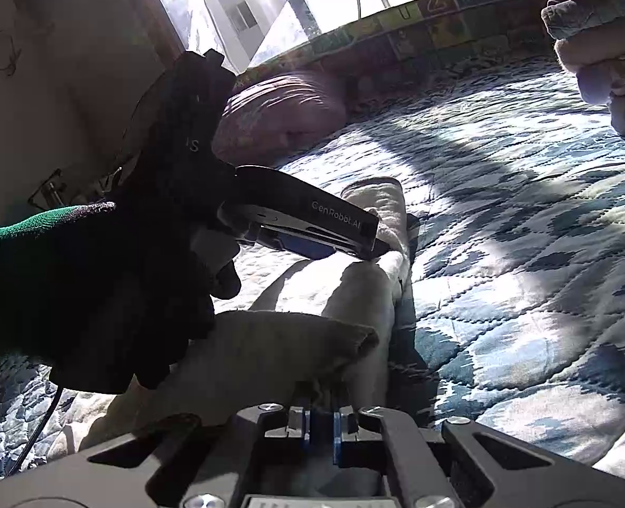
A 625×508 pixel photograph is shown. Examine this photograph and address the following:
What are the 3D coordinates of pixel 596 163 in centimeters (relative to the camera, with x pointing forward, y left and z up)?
(27.1, -24.6, 8.7)

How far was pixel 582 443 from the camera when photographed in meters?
0.098

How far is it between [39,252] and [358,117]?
4.637 ft

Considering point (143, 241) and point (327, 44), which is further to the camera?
point (327, 44)

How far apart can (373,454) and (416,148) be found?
0.520m

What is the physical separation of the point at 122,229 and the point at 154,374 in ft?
0.255

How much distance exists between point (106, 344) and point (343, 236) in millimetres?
136

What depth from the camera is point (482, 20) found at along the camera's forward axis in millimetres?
1364

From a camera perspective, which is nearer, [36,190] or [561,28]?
[561,28]

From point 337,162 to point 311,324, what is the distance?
638 millimetres

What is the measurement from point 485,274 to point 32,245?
24.2cm

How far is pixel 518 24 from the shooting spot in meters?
1.316

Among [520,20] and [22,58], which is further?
[22,58]

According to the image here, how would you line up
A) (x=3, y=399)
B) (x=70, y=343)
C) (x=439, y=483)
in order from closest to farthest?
1. (x=439, y=483)
2. (x=70, y=343)
3. (x=3, y=399)

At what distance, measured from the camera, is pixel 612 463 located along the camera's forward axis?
0.085 meters

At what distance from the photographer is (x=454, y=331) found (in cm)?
18.4

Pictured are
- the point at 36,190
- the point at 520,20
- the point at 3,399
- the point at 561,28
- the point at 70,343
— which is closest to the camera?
the point at 70,343

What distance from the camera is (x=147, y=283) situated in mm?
176

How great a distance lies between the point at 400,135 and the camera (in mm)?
747

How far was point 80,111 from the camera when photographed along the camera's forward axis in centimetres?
203.6

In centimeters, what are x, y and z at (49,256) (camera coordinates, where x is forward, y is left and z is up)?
(15.4, 12.3, 0.2)

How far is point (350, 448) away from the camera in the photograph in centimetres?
8.7

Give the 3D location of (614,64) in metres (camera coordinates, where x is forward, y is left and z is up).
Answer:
(0.284, -0.313, 0.213)
